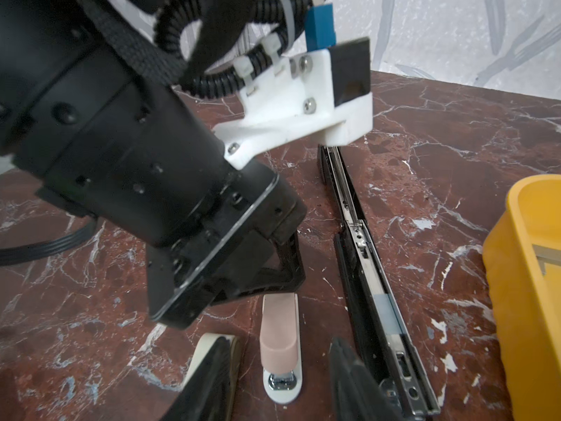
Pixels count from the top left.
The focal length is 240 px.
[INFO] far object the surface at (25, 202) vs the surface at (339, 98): the surface at (25, 202)
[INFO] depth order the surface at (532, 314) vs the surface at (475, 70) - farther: the surface at (475, 70)
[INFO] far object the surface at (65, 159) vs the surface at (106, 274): the surface at (106, 274)
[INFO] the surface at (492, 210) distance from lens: 25.9 cm
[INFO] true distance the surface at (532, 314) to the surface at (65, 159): 23.4 cm
